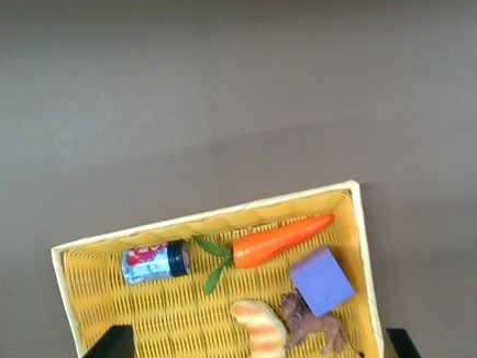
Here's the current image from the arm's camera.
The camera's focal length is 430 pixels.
What's the straight-line gap from fingertip to the yellow basket at (212, 215) in cm? Answer in JSON. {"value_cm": 37.3}
